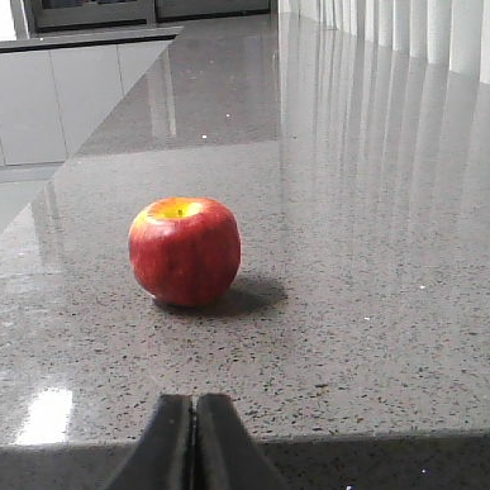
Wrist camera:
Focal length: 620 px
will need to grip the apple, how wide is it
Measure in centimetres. 6.9
